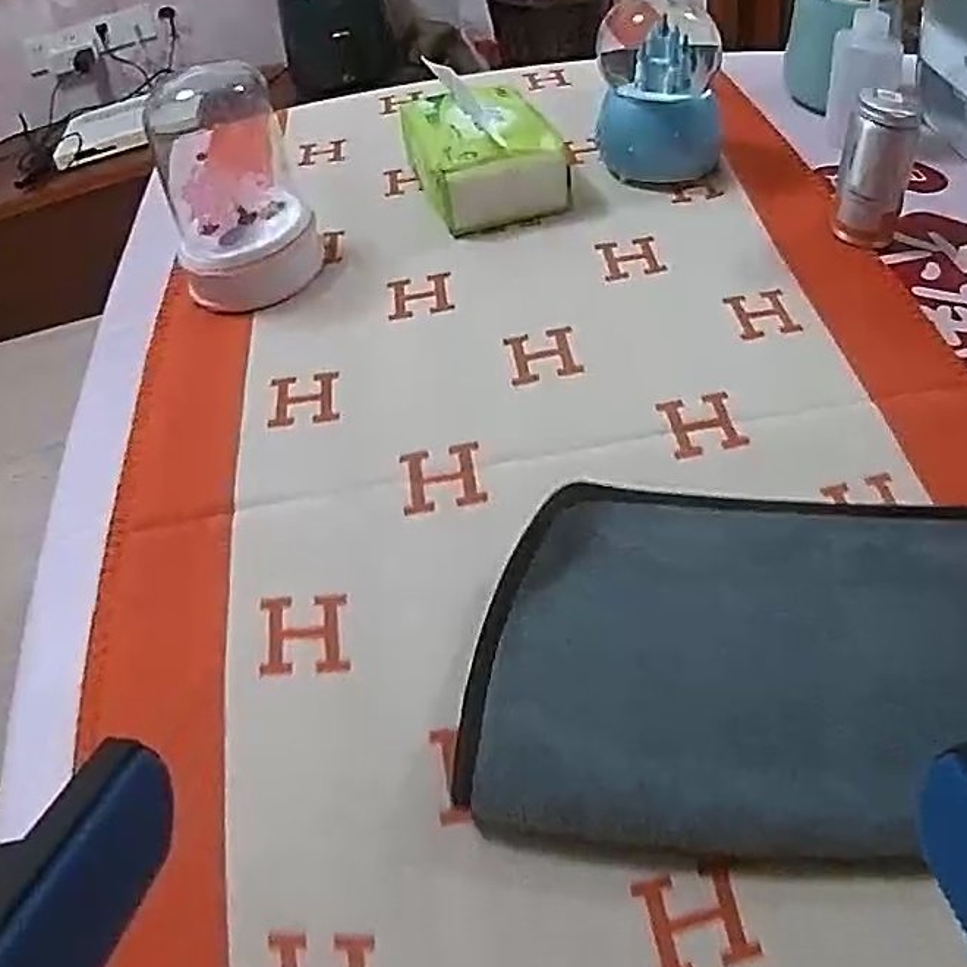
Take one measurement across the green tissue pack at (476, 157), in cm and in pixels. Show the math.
Physical size ≈ 10.9 cm
Endpoints: (416, 173), (560, 137)
Size in pixels = √((560 - 416)² + (173 - 137)²) = 148 px
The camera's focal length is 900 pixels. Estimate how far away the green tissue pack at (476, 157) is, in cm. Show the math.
Depth = focal length · physical size / size in pixels = 900 · 10.9 / 148 = 66.3 cm
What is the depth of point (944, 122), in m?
0.72
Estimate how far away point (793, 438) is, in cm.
49.4
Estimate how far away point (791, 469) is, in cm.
47.9
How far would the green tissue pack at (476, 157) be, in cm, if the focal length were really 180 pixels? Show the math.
Depth = focal length · physical size / size in pixels = 180 · 10.9 / 148 = 13.3 cm
